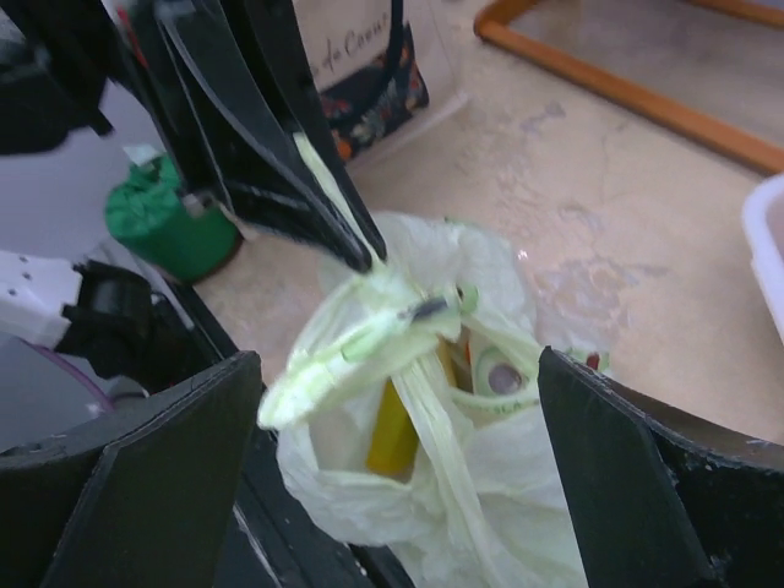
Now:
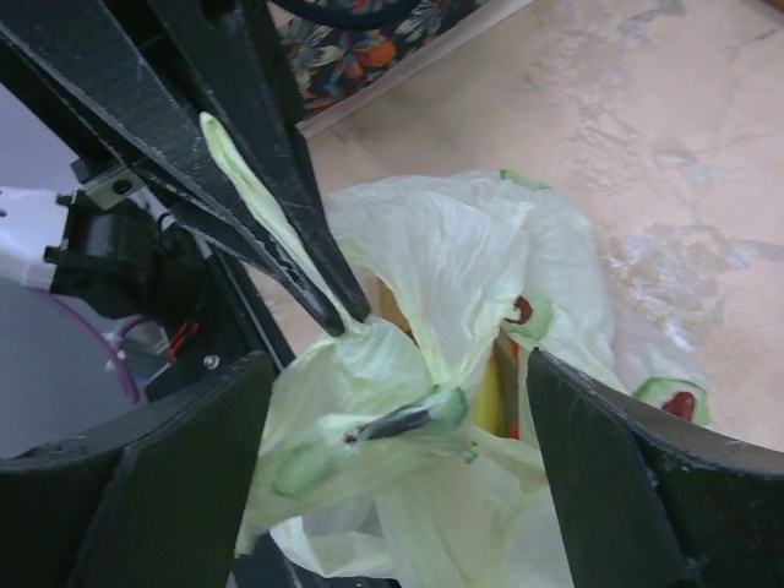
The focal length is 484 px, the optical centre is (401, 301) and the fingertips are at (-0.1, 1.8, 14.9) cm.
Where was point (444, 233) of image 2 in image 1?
[412, 240]
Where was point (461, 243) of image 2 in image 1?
[422, 248]
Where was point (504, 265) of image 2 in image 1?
[447, 264]
